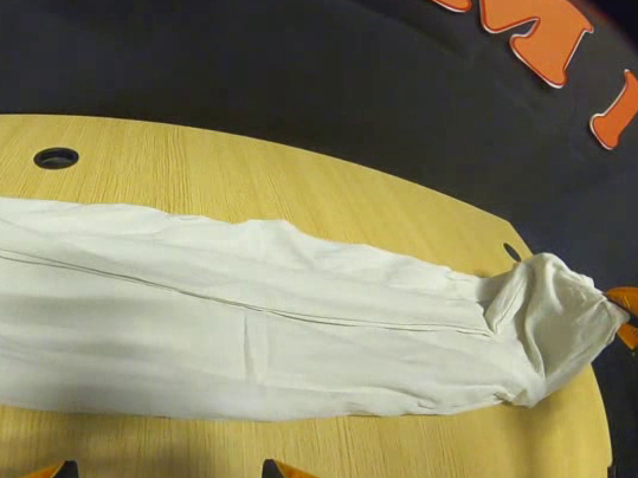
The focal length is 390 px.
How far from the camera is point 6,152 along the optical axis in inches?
12.33

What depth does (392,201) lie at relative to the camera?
58.0 centimetres

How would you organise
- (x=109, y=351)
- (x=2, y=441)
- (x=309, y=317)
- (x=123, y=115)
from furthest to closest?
(x=123, y=115) > (x=309, y=317) > (x=109, y=351) > (x=2, y=441)

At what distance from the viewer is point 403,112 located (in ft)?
1.74

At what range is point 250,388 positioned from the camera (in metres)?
0.24

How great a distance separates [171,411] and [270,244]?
20.8cm

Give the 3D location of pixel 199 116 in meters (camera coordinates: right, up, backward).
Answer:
(-0.145, 0.194, -0.477)

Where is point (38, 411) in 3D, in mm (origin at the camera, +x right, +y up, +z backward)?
(-162, -116, -157)

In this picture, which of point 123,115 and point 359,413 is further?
point 123,115

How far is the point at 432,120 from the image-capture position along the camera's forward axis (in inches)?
21.39

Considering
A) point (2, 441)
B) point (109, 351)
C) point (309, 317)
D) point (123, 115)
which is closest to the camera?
point (2, 441)

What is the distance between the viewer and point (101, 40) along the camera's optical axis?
13.58 inches

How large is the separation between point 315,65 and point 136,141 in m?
0.25

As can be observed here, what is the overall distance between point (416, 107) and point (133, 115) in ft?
1.30

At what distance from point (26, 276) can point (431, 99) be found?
55.5 cm

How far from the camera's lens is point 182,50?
0.39 m

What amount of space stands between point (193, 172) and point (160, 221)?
11.4 cm

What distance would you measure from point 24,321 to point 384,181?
0.55 m

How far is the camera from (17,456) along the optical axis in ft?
0.42

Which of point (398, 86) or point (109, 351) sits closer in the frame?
point (109, 351)

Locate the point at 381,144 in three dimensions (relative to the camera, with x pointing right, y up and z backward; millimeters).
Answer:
(108, 167, -582)

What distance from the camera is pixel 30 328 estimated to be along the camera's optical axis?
0.19 m

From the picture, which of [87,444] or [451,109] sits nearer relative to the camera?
[87,444]
